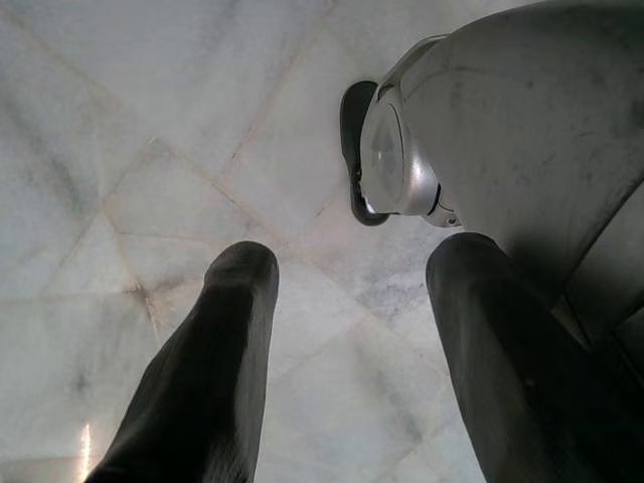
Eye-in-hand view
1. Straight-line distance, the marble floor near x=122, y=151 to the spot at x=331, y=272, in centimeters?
34.6cm.
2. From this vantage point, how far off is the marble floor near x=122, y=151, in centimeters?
56.6cm.
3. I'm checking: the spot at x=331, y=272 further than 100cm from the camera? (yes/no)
No.
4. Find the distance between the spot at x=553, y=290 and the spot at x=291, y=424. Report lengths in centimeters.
69.6cm.
